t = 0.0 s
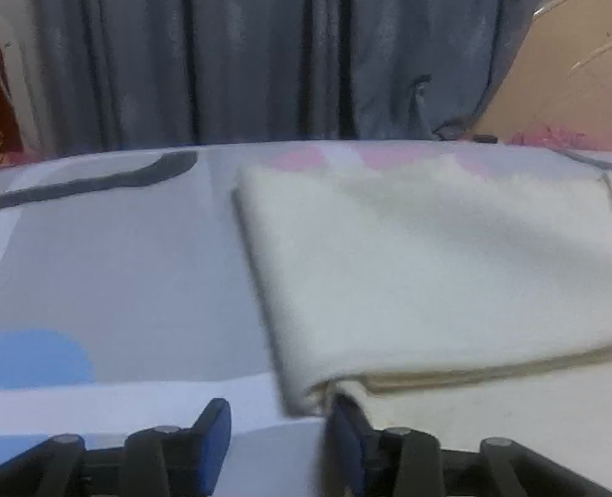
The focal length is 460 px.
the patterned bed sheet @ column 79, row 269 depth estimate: 20.7 cm
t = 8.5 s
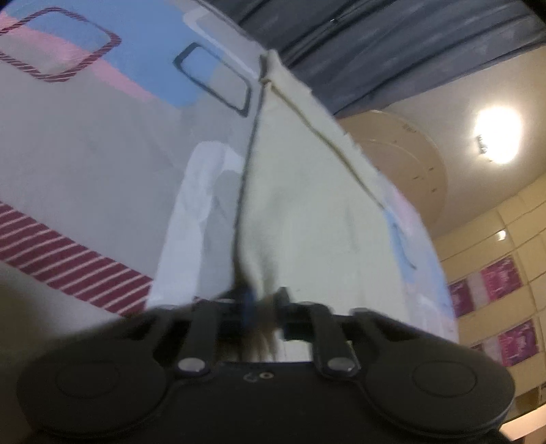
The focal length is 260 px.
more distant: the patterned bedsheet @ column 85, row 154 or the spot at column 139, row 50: the spot at column 139, row 50
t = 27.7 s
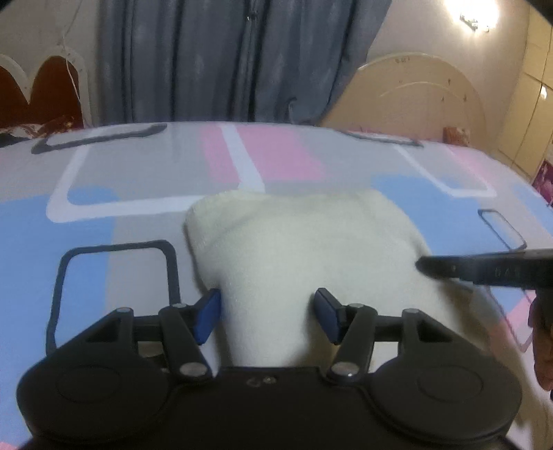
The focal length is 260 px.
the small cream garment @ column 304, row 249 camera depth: 16.8 cm
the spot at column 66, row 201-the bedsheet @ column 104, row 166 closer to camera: the spot at column 66, row 201
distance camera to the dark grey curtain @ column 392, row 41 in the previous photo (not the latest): 96.0 cm
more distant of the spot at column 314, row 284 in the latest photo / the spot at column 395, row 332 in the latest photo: the spot at column 314, row 284 in the latest photo
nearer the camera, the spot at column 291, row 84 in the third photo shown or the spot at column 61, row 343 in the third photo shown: the spot at column 61, row 343 in the third photo shown
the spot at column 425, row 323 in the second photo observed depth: 44.3 cm
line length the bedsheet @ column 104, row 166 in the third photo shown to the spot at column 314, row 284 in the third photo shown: 26.6 cm
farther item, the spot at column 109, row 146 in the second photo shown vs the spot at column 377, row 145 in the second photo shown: the spot at column 377, row 145 in the second photo shown
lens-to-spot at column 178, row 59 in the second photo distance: 18.5 cm
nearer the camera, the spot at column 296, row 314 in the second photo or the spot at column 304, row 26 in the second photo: the spot at column 296, row 314 in the second photo
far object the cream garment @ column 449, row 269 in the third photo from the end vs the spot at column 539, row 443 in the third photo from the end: the cream garment @ column 449, row 269 in the third photo from the end
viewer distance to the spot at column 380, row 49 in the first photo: 102.2 cm
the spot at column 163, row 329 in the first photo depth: 17.8 cm
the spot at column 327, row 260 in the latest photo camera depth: 17.2 cm
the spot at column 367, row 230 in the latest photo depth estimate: 20.5 cm
